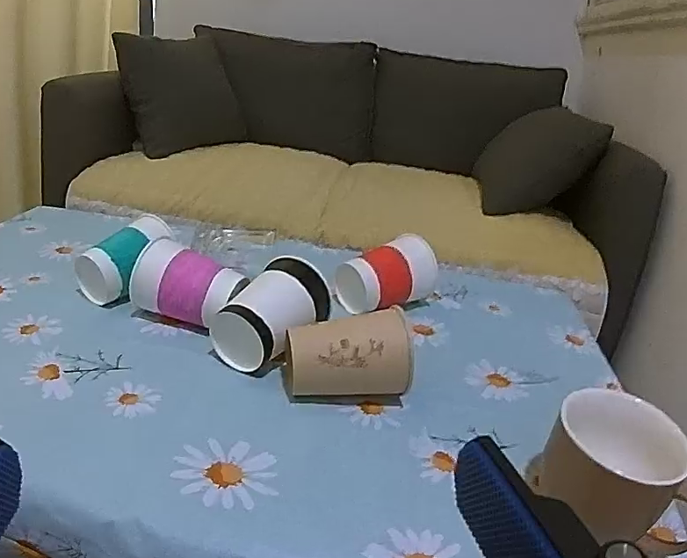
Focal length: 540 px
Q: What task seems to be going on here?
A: Picking up or arranging cups
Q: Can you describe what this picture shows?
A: Several paper cups, some with colored bands, lie on their sides on a blue daisy-patterned tablecloth, with a brown cup near a gripper at the lower right and a dark sofa with a yellow seat cover behind.
Q: Is the brown kraft paper cup located at (348, 365) less than 0.54 metres from the camera?
A: Yep.
Q: Which is nearest the camera out of pixel (320, 447) and pixel (213, 175)?
A: Pixel (320, 447).
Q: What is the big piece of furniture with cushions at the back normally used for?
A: It is normally used for sitting or lounging on.
Q: Taking 0.22 metres as the threshold, is pixel (206, 321) beyond it from the camera?
A: Yep.
